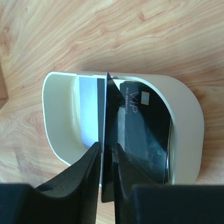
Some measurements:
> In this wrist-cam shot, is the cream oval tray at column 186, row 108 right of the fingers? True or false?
True.
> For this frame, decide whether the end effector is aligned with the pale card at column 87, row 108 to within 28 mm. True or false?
False.
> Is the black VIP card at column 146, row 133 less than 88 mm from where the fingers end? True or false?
True.
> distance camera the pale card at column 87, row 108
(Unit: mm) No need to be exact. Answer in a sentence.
The picture puts the pale card at column 87, row 108 at a depth of 256 mm.
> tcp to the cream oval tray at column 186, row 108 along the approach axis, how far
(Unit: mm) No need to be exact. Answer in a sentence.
In the pointing direction, the distance still to close between the jaws and the cream oval tray at column 186, row 108 is 15 mm.
